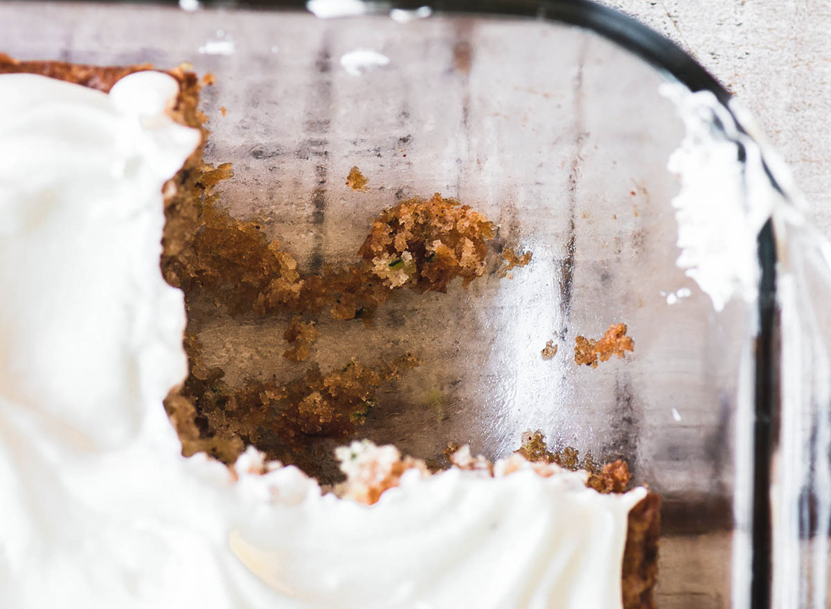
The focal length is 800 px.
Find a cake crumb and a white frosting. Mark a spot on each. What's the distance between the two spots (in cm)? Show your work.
Cake crumb: pixel (428, 244), depth ≈ 11.5 cm
White frosting: pixel (717, 198), depth ≈ 10.9 cm
Difference in the image plane ≈ 4.0 cm
Depth difference = 11.5 - 10.9 = 0.6 cm
Straight-line distance = sqrt(difference in the image plane^2 + depth difference^2) = sqrt(4.0^2 + 0.6^2) = 4.0 cm
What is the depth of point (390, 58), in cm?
11.2
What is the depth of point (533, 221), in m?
0.118
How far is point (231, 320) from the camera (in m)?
0.118
